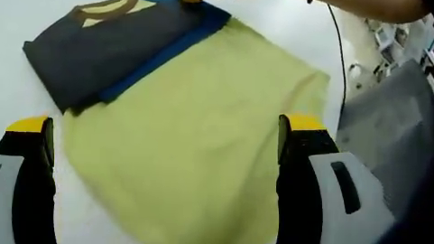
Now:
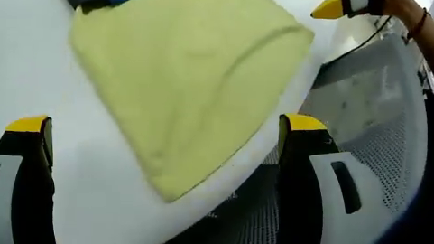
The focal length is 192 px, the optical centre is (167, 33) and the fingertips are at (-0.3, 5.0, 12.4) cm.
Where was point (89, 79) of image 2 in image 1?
[101, 205]
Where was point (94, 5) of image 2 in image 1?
[84, 104]
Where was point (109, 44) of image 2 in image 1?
[113, 160]
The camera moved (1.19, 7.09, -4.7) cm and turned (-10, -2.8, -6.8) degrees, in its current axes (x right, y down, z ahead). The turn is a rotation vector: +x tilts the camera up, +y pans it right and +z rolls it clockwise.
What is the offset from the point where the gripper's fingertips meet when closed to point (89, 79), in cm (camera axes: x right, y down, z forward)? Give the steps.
Same point in image 1: (101, 205)
Lens distortion: too large to triangulate
Depth by eye ≈ 18.0 cm
Right of the camera ≈ -7.9 cm
Down from the camera ≈ 4.7 cm
From the fingertips = (right, down, depth) - fingertips = (-7.9, 4.7, 18.0) - (-0.3, 5.0, 12.4) = (-7.6, -0.3, 5.6) cm
Between the fingers? no
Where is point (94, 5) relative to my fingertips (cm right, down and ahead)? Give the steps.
Same point in image 1: (84, 104)
Lens distortion: too large to triangulate
Depth by eye ≈ 24.8 cm
Right of the camera ≈ -10.1 cm
Down from the camera ≈ -3.8 cm
From the fingertips = (right, down, depth) - fingertips = (-10.1, -3.8, 24.8) - (-0.3, 5.0, 12.4) = (-9.8, -8.8, 12.4) cm
Between the fingers? no
